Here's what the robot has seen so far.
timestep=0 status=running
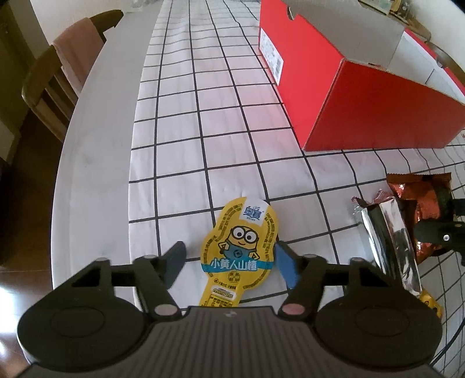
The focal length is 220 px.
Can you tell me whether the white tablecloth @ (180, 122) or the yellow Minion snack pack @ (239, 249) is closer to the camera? yellow Minion snack pack
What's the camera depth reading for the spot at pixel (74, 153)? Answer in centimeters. 20.7
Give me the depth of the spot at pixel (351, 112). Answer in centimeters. 14.8
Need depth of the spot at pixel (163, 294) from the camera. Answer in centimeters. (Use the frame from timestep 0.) 6.8
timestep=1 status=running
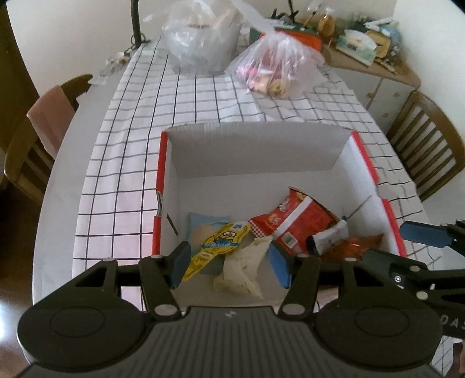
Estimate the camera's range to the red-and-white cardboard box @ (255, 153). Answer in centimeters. 32.0
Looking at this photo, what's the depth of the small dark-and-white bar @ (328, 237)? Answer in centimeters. 26.4
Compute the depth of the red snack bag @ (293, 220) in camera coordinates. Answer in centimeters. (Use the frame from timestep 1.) 28.8
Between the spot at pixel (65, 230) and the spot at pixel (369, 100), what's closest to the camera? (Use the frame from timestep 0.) spot at pixel (369, 100)
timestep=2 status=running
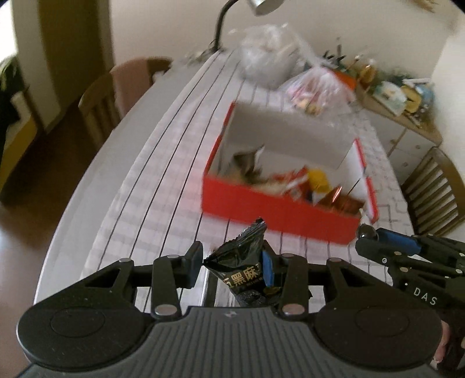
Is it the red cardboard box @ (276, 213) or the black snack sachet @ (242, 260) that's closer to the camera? black snack sachet
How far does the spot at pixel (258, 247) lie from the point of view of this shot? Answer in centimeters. 12.7
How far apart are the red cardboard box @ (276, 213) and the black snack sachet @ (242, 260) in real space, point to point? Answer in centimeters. 20.0
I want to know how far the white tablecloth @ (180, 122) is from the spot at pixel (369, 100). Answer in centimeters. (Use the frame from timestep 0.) 18.2
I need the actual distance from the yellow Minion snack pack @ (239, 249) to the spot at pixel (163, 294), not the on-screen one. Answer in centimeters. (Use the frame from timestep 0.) 9.1
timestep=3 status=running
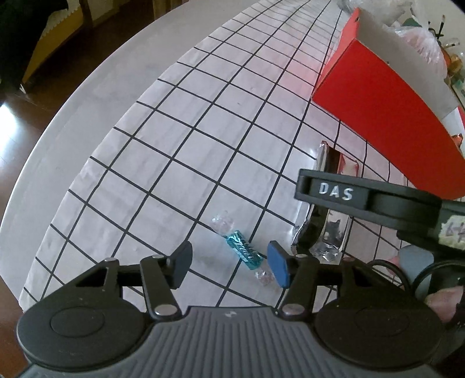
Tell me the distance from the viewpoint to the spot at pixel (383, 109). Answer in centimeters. 18.6
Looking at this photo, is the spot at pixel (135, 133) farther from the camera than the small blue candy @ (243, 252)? Yes.
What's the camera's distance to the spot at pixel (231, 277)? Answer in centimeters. 16.9
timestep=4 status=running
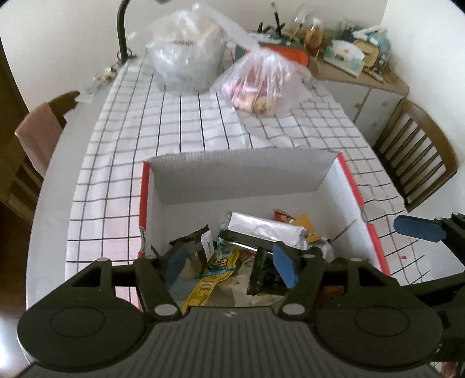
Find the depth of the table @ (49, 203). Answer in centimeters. 32.9
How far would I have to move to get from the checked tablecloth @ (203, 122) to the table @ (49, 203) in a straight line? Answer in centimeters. 38.3
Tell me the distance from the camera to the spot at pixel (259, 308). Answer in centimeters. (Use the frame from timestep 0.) 6.0
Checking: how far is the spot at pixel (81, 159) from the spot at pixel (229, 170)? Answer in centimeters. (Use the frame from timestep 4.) 34.1
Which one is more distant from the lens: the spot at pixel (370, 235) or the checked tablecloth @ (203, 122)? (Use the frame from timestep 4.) checked tablecloth @ (203, 122)
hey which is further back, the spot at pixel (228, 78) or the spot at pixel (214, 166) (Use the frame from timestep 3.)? spot at pixel (228, 78)
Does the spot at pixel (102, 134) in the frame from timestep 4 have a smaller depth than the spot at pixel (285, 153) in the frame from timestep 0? No.
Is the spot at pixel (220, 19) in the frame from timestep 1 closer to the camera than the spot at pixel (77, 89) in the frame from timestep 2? Yes.
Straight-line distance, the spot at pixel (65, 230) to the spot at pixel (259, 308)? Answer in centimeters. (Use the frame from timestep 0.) 20.4
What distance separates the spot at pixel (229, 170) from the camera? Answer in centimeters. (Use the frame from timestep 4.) 30.4
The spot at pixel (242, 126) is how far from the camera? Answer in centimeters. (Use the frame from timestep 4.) 44.8
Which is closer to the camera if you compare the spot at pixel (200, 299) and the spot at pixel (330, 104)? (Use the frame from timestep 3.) spot at pixel (200, 299)
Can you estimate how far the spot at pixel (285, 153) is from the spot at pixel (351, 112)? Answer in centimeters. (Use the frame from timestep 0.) 7.5
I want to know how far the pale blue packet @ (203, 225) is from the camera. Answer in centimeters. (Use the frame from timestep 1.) 29.7
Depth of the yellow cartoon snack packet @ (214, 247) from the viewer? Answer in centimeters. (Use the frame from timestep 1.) 25.5
